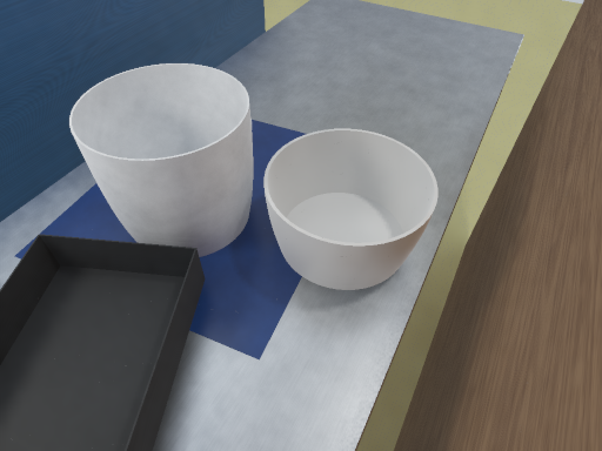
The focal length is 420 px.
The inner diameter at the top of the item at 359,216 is 23.9 cm.
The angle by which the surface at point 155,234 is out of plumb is 6°.
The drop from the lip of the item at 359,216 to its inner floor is 12.4 cm.
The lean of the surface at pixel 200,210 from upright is 3°.
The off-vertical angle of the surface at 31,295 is 0°.
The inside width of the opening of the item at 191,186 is 23.1 cm.
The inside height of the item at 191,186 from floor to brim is 20.9 cm.
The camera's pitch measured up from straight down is 42°.
